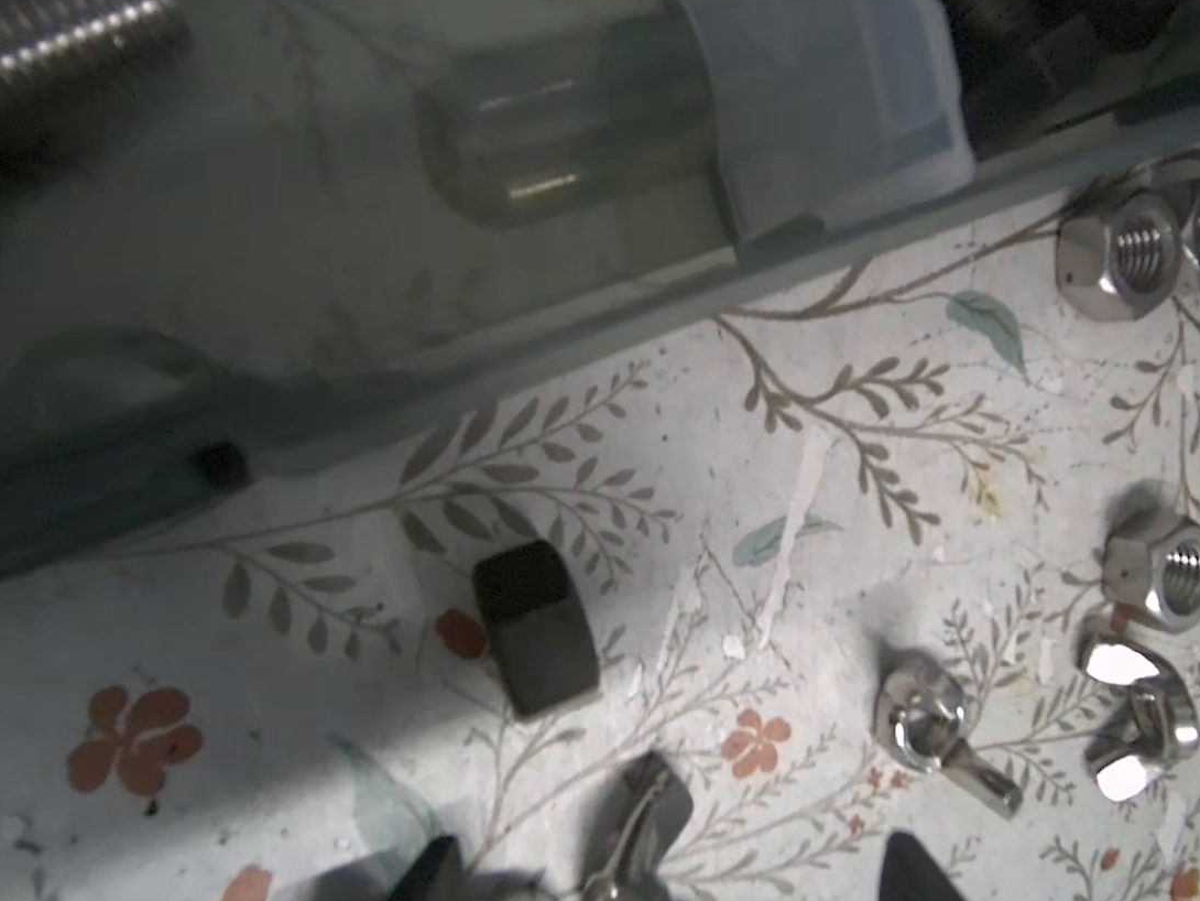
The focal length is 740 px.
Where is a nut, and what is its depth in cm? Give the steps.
Pixel: (1120, 250)
Endpoints: (1059, 285), (1179, 241)
Apparent size = √((1179 - 1059)² + (285 - 241)²) = 128 px
Physical size ≈ 2.8 cm
Depth = focal length × physical size / apparent size = 740 × 2.8 / 128 = 16.2 cm
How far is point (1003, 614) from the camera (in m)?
0.169
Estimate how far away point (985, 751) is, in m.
0.171
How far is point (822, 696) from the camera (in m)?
0.153
